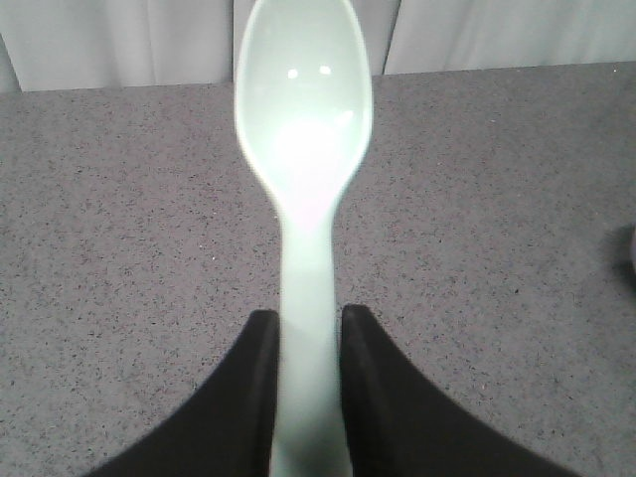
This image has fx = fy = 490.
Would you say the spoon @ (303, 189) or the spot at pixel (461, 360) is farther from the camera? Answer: the spot at pixel (461, 360)
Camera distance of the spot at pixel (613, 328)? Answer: around 47.9 centimetres
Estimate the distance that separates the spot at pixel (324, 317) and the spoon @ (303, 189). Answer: around 3.4 centimetres
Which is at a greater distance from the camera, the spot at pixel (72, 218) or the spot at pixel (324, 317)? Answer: the spot at pixel (72, 218)
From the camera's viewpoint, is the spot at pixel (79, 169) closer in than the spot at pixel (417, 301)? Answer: no
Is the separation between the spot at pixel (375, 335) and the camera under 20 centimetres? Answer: yes
